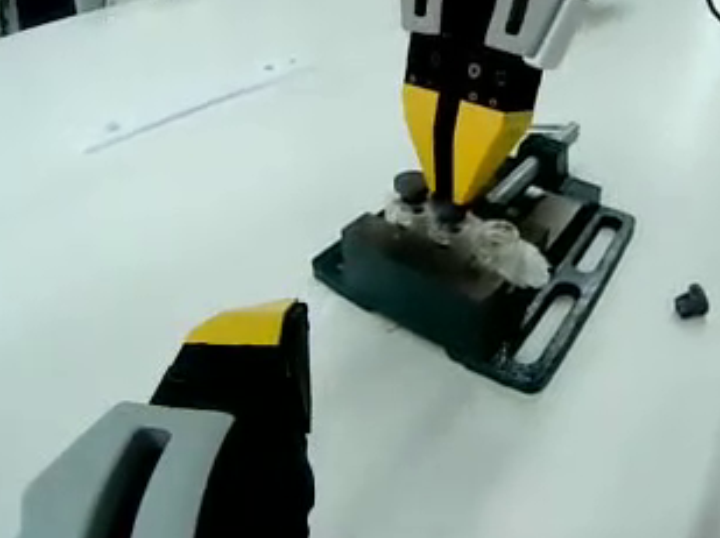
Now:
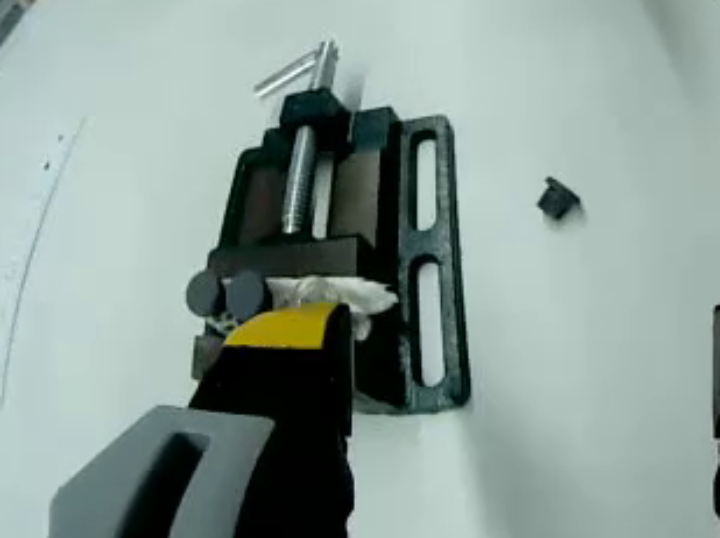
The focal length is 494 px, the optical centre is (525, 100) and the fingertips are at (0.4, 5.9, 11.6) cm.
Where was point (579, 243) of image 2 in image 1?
[694, 341]
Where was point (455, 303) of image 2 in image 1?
[576, 322]
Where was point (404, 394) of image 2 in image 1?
[493, 355]
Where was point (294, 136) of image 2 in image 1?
[524, 159]
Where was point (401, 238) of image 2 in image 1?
[562, 265]
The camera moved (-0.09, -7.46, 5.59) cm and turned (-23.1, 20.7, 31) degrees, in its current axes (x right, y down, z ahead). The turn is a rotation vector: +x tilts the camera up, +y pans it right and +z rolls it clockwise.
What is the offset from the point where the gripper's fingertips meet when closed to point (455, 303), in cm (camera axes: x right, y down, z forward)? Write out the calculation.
Match in image 1: (576, 322)
Lens distortion: significant, but it mostly cancels in the depth
With the camera's turn undone = (576, 322) rotated by (23.1, -20.7, -31) degrees = (453, 110)
Parallax in y = 110 - 303 = -193 px
Pixels from centre = 110 - 100 = 10 px
Depth = (focal length · move down - pixels from centre · move ahead) / parallax = (494 · (-7.46) - 10 · 5.59) / (-193) = (-3685.24 - 55.9) / (-193) = -3741.14 / (-193) = 19.4 cm
Right of the camera ≈ -2.9 cm
Down from the camera ≈ 8.6 cm
Offset = (right, down, depth) - fingertips = (-2.9, 8.6, 19.4) - (0.4, 5.9, 11.6) = (-3.3, 2.7, 7.8) cm
Between the fingers? no
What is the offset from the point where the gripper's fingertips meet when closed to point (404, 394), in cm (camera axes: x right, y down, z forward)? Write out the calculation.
Match in image 1: (493, 355)
Lens distortion: too large to triangulate
Estimated depth ≈ 16.9 cm
Right of the camera ≈ -4.9 cm
Down from the camera ≈ 11.9 cm
Offset = (right, down, depth) - fingertips = (-4.9, 11.9, 16.9) - (0.4, 5.9, 11.6) = (-5.3, 6.0, 5.3) cm
Between the fingers? no
